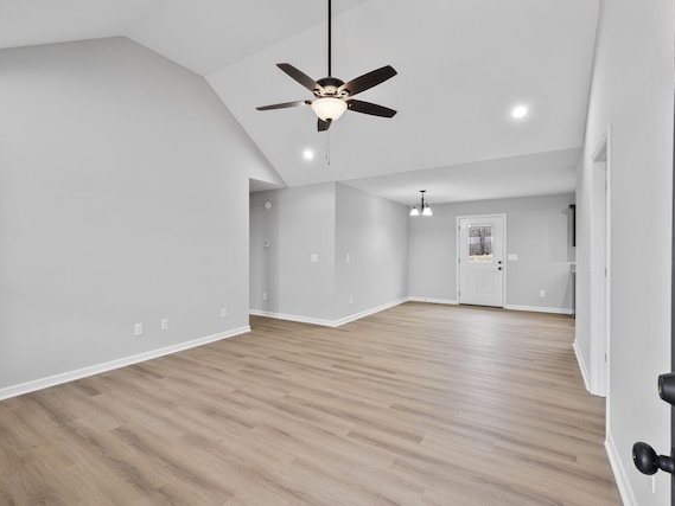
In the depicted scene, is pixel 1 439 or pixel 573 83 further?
pixel 573 83

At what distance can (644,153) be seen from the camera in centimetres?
156

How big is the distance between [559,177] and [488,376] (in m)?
3.64

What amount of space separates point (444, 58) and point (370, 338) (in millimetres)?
3610

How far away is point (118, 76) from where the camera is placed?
3787 millimetres

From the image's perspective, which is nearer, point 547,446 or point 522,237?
point 547,446

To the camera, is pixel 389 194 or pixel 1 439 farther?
pixel 389 194

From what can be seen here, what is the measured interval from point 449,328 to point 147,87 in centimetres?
545

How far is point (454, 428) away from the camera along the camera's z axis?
2616mm

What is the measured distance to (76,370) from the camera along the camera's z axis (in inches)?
135

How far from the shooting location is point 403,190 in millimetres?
6821

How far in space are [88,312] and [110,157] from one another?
5.48 ft

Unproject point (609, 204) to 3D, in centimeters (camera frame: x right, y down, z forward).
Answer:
(166, -30, 226)

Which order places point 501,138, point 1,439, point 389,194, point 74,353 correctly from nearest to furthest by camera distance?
point 1,439 → point 74,353 → point 501,138 → point 389,194

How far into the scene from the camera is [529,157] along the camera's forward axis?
4.48 metres

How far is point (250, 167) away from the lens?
217 inches

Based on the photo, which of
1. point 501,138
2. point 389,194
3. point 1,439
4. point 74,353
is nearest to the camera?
point 1,439

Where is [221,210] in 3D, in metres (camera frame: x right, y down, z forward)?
(-1.68, -0.61, 5.02)

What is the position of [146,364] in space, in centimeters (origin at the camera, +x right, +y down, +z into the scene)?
(-216, 126, 389)

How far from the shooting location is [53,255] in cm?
328

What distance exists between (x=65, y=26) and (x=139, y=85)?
1083 millimetres

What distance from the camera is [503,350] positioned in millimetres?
4667

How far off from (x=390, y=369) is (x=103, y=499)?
2738 millimetres
